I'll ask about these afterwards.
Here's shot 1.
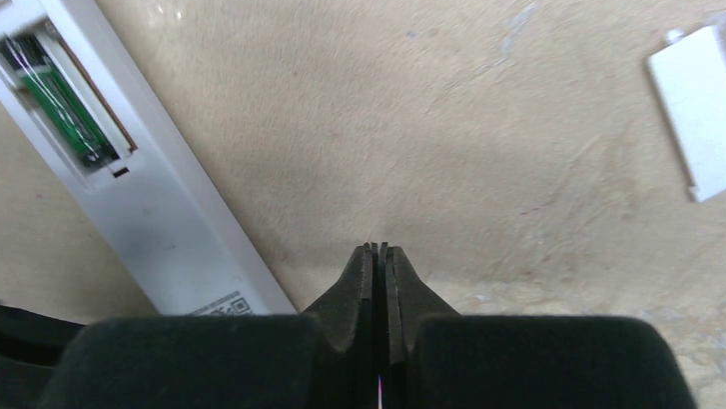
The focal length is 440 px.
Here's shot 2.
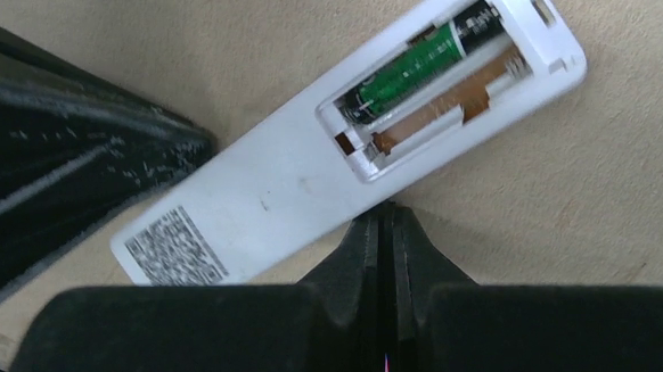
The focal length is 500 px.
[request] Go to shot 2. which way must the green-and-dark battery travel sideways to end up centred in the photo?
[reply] Left.
